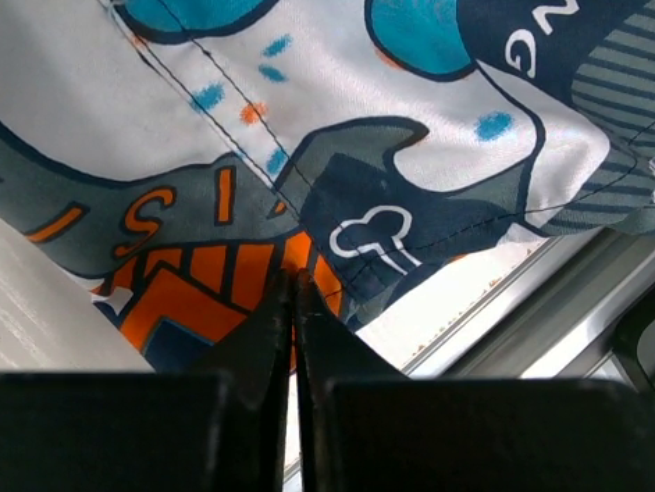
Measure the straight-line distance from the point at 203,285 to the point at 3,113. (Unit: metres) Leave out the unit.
0.060
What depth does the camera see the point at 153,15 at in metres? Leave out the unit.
0.117
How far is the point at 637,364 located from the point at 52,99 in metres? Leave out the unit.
0.192
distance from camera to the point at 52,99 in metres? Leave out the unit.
0.114
